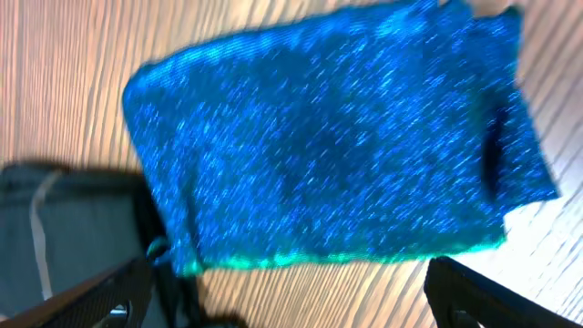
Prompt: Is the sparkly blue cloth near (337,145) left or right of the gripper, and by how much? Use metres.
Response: Best guess: 0.032 metres right.

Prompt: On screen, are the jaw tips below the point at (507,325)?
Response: No.

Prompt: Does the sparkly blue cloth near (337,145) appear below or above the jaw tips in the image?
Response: In the image, the sparkly blue cloth near (337,145) is above the jaw tips.

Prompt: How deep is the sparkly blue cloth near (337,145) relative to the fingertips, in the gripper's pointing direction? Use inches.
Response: The sparkly blue cloth near (337,145): 4.4 inches.

